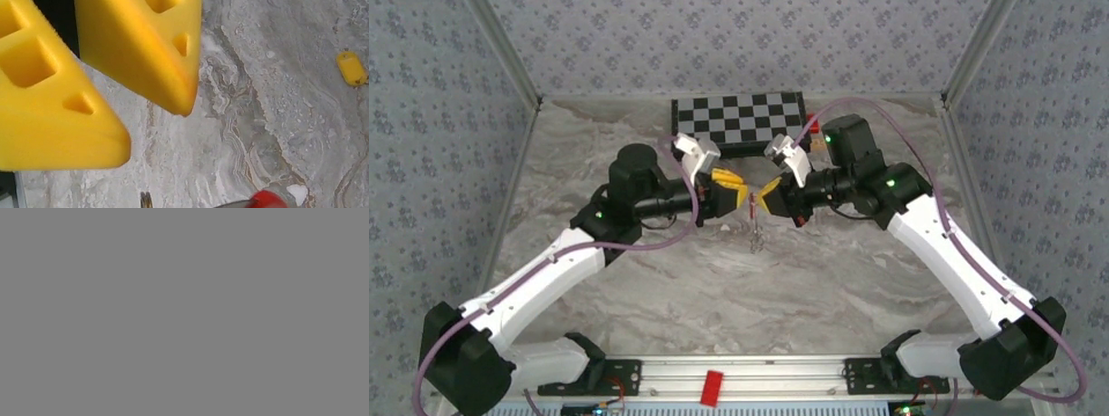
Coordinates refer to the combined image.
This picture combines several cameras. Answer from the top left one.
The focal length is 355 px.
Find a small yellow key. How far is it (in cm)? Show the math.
Position in the image: (351, 67)
Edges: (341, 74), (361, 63)
Span in pixels = sqrt((361 - 341)**2 + (74 - 63)**2) = 23 px
Real span ~ 2.5 cm
Distance from the camera = focal length * real span / span in pixels = 355 * 2.5 / 23 = 38.6 cm
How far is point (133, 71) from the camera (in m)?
0.109
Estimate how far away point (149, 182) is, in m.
0.412
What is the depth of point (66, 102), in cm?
7.8
